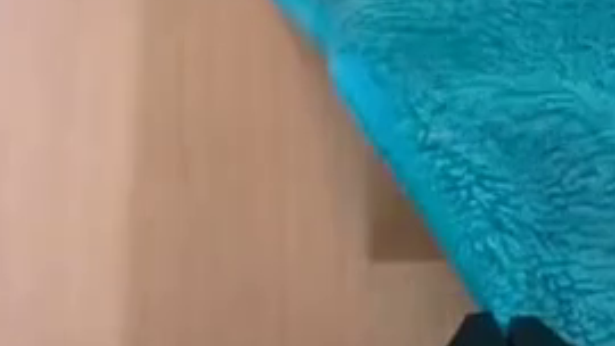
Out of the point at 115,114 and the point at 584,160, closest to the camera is the point at 584,160.
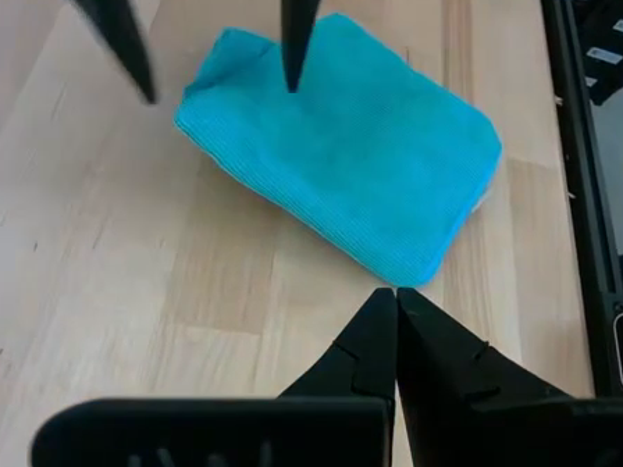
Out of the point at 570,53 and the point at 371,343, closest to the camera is the point at 371,343.
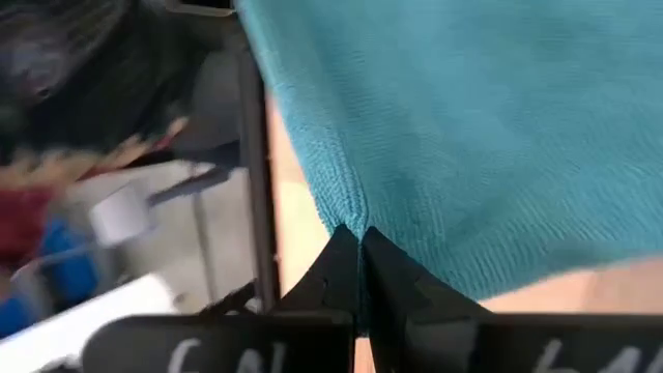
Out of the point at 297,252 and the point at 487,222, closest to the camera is the point at 487,222.
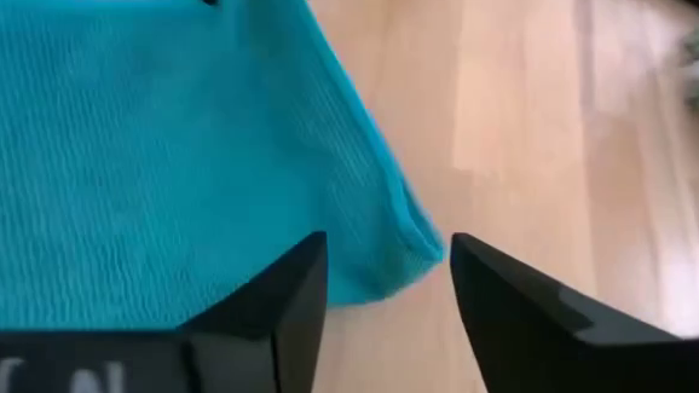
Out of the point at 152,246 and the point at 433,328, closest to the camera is the point at 152,246.
